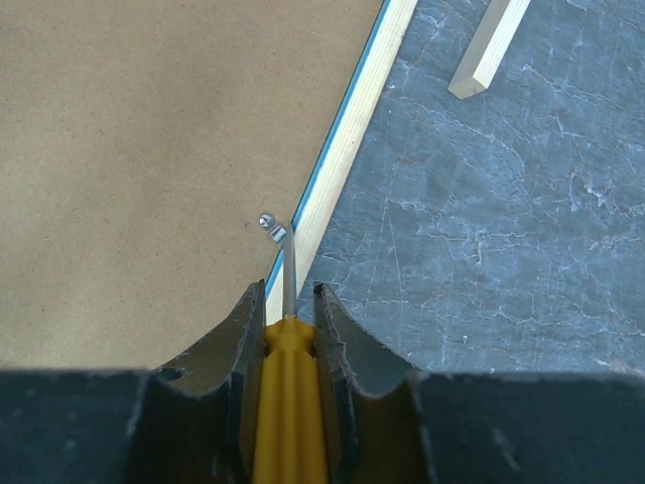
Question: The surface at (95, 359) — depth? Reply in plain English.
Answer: It's roughly 19.3 cm from the lens.

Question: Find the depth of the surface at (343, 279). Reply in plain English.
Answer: Around 24.8 cm.

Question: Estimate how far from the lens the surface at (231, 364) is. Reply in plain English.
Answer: About 7.8 cm from the camera.

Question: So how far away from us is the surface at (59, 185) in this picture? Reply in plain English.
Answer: The surface at (59, 185) sits about 18.6 cm away.

